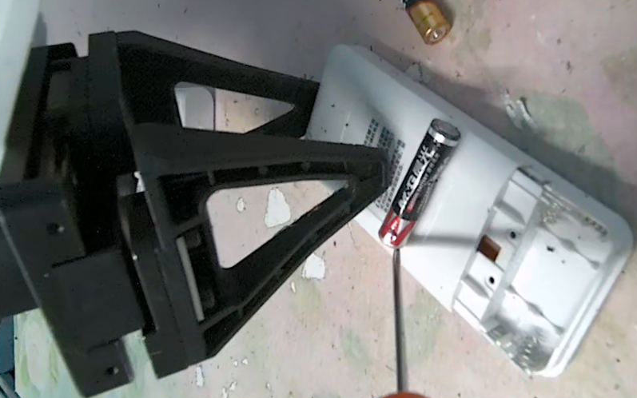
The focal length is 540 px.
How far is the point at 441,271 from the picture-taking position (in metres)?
0.176

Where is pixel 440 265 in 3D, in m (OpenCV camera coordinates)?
(0.042, 0.021, 0.176)

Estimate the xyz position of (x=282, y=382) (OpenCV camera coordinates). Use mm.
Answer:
(-15, 84, 276)

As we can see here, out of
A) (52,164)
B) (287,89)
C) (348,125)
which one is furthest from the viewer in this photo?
(287,89)

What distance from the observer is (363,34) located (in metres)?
0.217

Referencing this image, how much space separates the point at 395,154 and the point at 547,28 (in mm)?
63

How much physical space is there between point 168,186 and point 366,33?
0.099 m

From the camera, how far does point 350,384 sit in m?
0.238

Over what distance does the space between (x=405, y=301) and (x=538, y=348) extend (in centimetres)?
6.1

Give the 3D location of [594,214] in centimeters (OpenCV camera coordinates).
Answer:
(7.8, 0.4, 14.2)

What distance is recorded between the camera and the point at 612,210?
0.467 feet

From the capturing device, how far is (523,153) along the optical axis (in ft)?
0.538

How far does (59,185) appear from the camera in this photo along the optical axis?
147 mm

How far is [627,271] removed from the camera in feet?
0.469

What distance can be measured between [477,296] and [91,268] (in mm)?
111

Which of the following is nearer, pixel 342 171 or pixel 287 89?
pixel 342 171

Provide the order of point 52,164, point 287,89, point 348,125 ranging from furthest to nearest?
point 287,89
point 348,125
point 52,164

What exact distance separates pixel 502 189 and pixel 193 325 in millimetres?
96

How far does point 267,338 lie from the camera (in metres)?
0.284

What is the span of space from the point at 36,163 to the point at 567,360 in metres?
0.155

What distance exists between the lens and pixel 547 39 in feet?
0.510

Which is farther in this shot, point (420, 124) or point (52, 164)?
point (420, 124)
